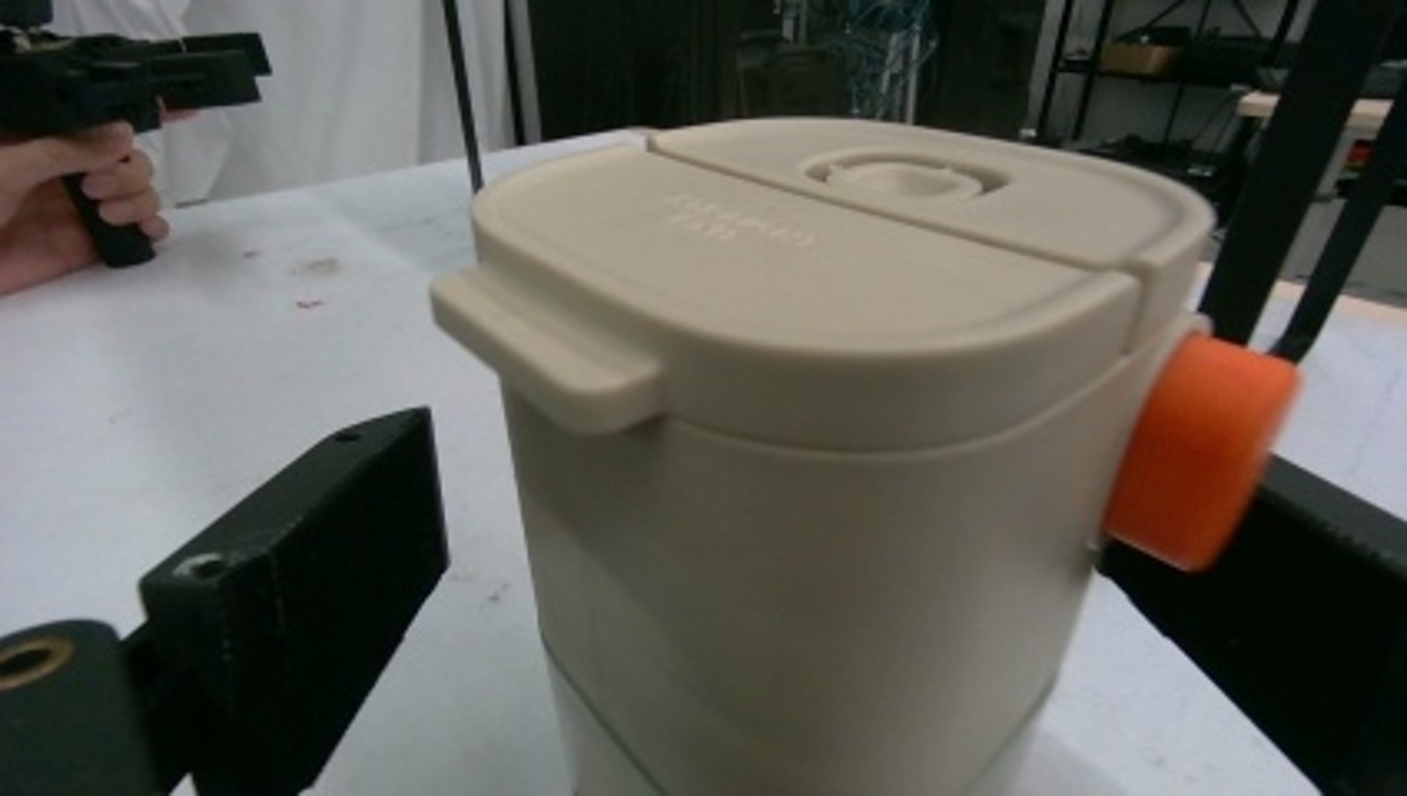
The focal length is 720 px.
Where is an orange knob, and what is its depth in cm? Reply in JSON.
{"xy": [1199, 446], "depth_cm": 5.2}
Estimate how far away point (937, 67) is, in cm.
224.5
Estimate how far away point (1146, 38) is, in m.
2.553
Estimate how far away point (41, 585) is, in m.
0.196
